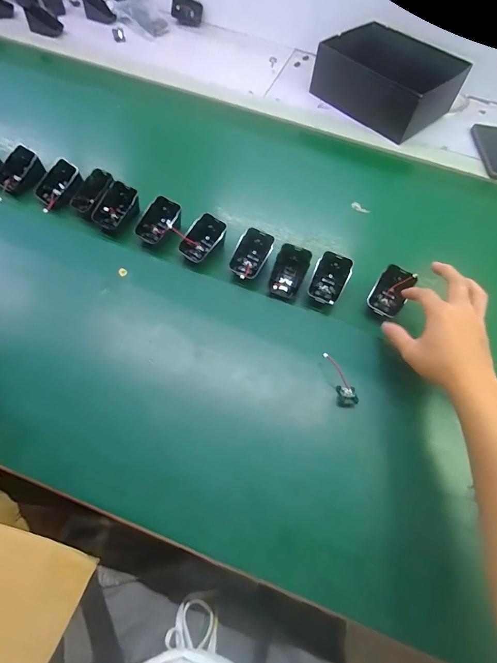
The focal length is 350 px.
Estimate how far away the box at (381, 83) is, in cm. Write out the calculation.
Opposite edges: (318, 45), (449, 111)
Actual size ≈ 28.4 cm
Apparent size = sqrt((449 - 318)^2 + (111 - 45)^2) = 147 px
Depth = focal length * actual size / apparent size = 350 * 28.4 / 147 = 67.6 cm
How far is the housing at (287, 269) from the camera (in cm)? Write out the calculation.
Opposite edges: (299, 246), (279, 298)
Actual size ≈ 7.5 cm
Apparent size = sqrt((299 - 279)^2 + (298 - 246)^2) = 56 px
Depth = focal length * actual size / apparent size = 350 * 7.5 / 56 = 46.9 cm
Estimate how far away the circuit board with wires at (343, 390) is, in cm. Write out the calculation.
Opposite edges: (326, 353), (343, 407)
Actual size ≈ 6.6 cm
Apparent size = sqrt((343 - 326)^2 + (407 - 353)^2) = 57 px
Depth = focal length * actual size / apparent size = 350 * 6.6 / 57 = 40.5 cm
